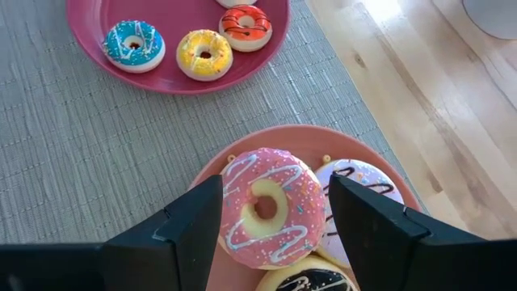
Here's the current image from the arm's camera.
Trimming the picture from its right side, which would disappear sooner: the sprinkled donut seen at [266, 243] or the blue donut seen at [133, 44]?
the sprinkled donut

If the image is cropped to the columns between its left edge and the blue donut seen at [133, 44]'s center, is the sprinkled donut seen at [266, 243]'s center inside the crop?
no

